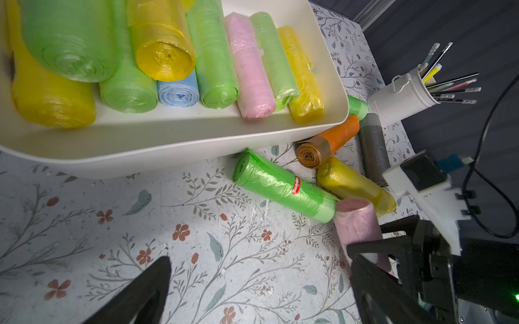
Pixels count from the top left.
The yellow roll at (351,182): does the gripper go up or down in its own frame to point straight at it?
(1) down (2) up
(1) down
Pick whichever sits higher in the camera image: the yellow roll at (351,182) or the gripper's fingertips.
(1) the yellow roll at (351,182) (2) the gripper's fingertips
(1) the yellow roll at (351,182)
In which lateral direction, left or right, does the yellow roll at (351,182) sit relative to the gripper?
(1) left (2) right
(2) right
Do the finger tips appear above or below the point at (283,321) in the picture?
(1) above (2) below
(1) above
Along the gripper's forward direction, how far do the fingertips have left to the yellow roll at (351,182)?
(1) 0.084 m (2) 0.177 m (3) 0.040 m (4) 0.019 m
(2) 0.177 m
